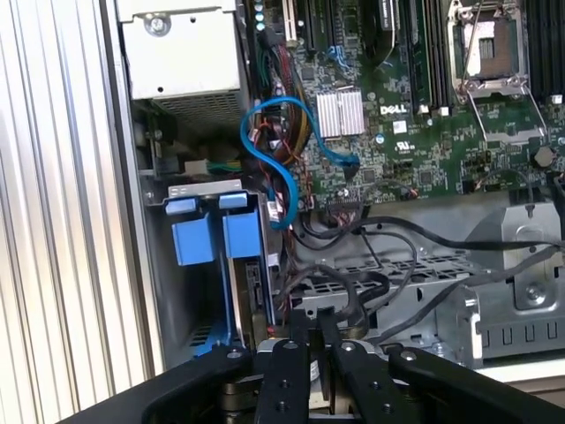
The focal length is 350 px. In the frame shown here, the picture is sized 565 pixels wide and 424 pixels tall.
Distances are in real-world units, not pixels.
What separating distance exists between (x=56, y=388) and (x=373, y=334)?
33.3 centimetres

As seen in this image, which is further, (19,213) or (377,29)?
(19,213)

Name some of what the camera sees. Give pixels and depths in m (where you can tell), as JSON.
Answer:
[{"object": "disk", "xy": [243, 246], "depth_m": 0.213}, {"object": "blue cable", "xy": [292, 186]}]

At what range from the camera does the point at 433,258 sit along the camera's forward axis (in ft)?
1.180

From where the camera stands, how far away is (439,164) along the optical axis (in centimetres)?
35.6

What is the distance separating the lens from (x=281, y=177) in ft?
0.972

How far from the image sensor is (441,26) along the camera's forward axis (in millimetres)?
338

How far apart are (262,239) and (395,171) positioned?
0.639 feet

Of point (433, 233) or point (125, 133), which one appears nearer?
point (125, 133)

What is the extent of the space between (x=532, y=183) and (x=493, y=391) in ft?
1.169

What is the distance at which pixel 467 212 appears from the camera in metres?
0.372

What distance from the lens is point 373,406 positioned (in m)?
0.077

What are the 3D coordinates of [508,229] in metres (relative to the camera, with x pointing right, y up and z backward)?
(0.184, -0.010, -0.280)

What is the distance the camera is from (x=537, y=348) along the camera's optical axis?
285 mm

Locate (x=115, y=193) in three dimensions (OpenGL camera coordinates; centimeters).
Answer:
(-17.2, 2.5, -35.9)

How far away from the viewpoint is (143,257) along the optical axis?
20.1 cm

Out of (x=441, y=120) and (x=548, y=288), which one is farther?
(x=441, y=120)

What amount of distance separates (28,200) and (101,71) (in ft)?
0.492
